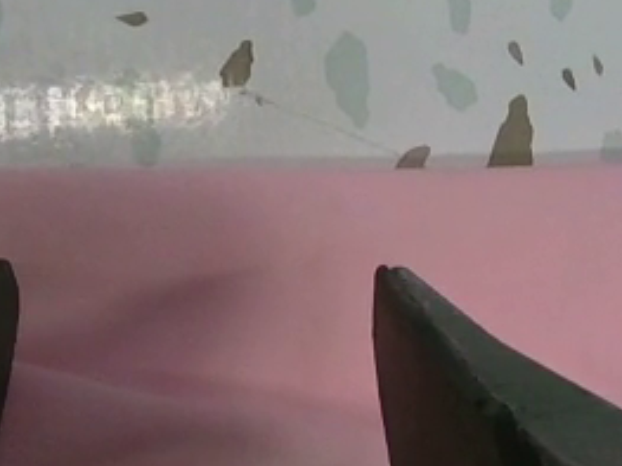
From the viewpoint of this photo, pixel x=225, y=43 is 17.5 centimetres away.
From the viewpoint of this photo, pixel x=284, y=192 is 18.1 centimetres away.
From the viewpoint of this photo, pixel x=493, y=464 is 8.6 centimetres away.
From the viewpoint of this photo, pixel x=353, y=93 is 19.3 centimetres away.
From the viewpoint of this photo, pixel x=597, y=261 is 23.2 centimetres away.
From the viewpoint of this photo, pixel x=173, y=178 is 16.8 centimetres away.
